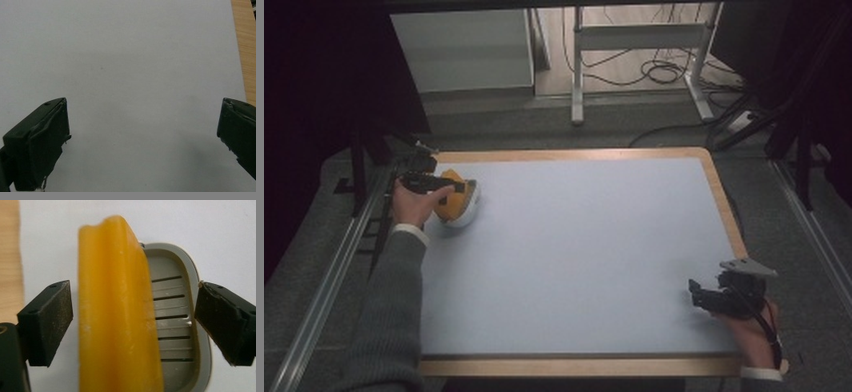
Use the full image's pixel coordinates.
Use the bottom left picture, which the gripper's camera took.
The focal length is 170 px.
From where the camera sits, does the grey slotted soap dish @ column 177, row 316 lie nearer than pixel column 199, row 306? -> no
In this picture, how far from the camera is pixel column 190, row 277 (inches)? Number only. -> 6.0
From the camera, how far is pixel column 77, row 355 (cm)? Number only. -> 16.0
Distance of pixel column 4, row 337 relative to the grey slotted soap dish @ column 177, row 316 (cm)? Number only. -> 12.2
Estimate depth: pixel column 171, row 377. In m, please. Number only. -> 0.135
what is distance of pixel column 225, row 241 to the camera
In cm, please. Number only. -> 22.6
